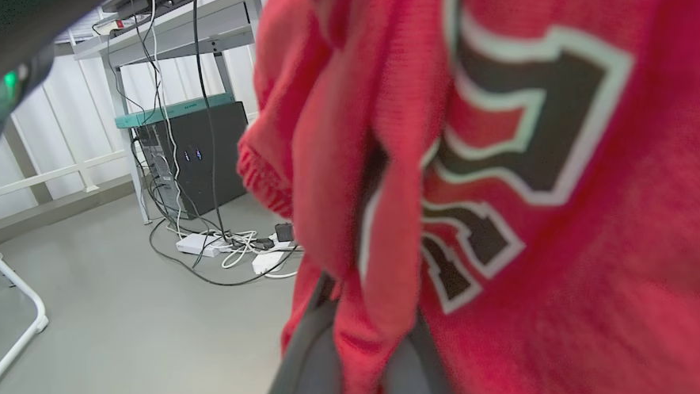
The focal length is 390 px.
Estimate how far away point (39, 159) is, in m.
2.231
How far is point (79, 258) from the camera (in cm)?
168.6
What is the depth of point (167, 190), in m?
1.792
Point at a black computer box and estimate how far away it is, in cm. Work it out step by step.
Pixel: (202, 160)
Edge pixels: (188, 113), (214, 206)
Size in pixels = √((214 - 188)² + (206 - 113)²) = 97 px
Actual size ≈ 46.0 cm
Distance from the camera = focal length · actual size / size in pixels = 390 · 46.0 / 97 = 184.9 cm
